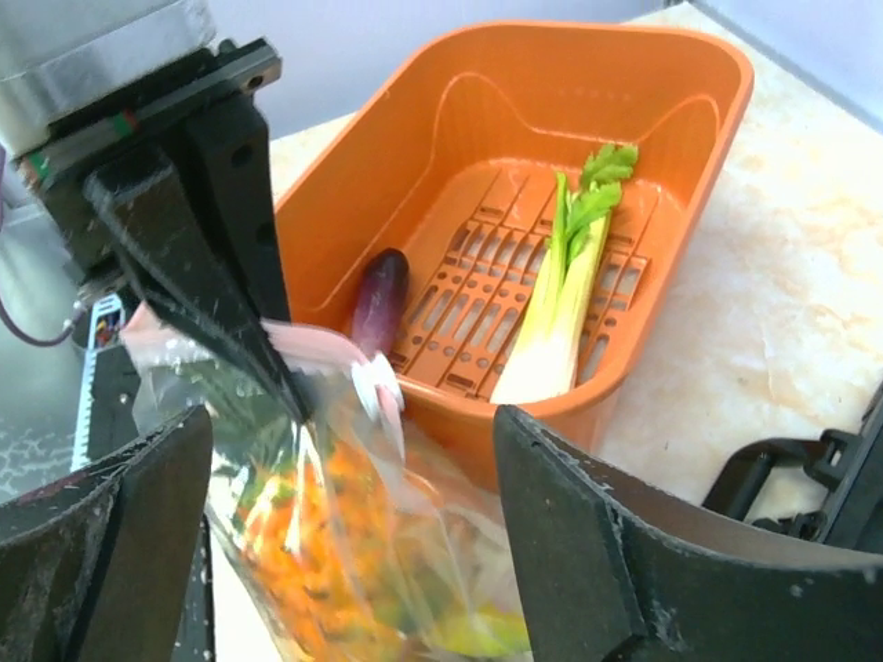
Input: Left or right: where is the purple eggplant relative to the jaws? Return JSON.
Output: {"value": "right"}
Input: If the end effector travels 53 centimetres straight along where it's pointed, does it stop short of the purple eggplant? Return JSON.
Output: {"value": false}
